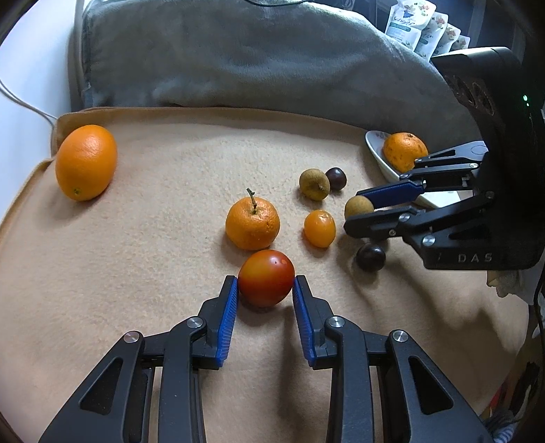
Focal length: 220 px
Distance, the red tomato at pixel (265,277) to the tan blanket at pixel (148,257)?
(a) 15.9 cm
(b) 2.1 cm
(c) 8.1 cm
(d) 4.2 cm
c
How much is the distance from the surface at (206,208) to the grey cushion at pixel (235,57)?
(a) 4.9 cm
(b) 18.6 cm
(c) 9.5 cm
b
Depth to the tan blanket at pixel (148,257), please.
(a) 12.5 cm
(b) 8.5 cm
a
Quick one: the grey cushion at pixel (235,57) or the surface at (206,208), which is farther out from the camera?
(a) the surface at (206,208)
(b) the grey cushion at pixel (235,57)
b
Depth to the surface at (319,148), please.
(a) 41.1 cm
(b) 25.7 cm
b
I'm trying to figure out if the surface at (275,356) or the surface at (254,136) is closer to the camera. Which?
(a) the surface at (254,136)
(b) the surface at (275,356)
b
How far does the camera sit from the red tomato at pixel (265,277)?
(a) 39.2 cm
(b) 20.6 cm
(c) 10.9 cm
c
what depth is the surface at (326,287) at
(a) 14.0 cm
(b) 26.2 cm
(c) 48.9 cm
a
